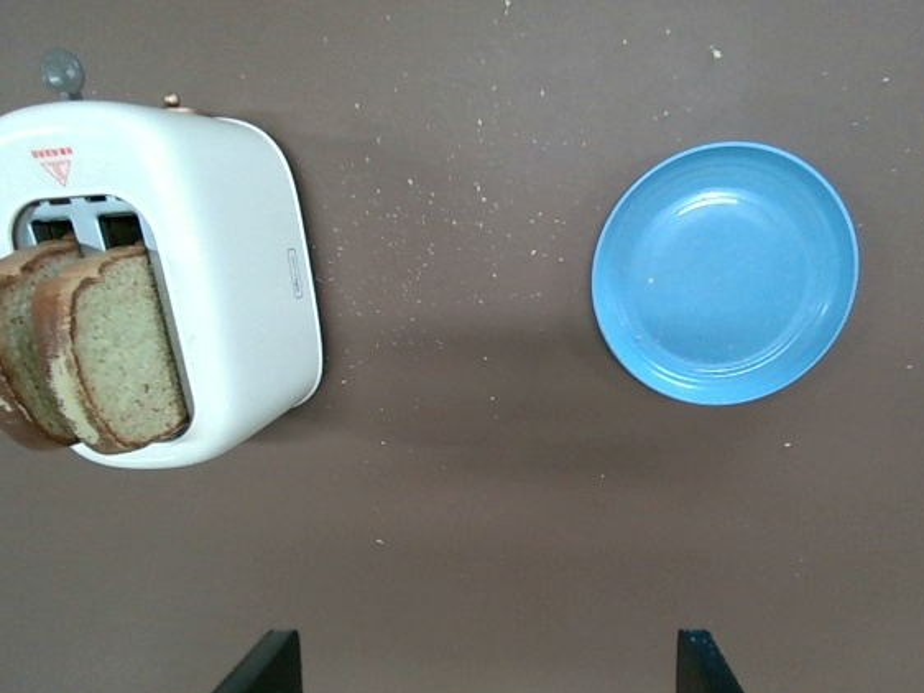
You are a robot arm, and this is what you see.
Query: Suppose the picture is drawn on a screen starting at its top row. Which shows up first, the toaster at <119, 173> or the slice at <104, 346>?
Result: the toaster
Query: Taking image rows numbered from the top, is the row of the slice at <104, 346> minus the row of the toaster at <119, 173> negative or positive?
Result: positive
